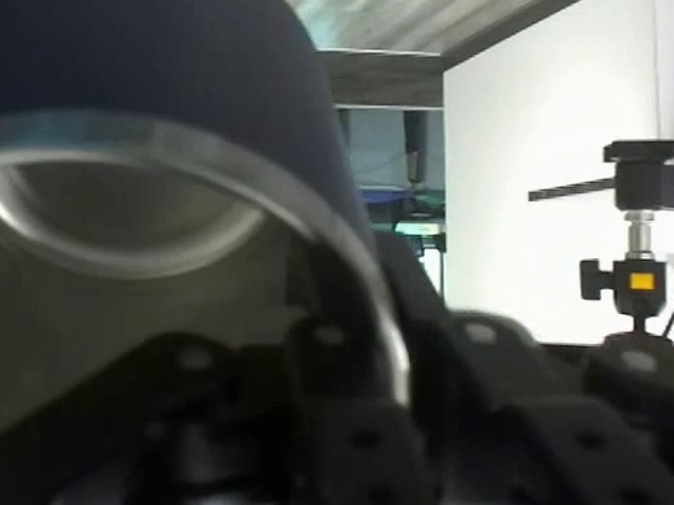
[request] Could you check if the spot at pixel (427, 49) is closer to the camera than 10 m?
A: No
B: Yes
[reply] B
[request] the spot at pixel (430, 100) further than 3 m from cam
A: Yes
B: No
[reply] A
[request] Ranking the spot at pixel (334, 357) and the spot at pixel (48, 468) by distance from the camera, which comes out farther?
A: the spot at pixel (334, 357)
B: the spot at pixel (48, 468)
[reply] A
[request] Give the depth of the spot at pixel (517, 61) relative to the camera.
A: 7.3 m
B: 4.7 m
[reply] B
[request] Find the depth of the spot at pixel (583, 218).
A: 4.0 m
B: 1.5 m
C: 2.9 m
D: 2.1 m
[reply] A
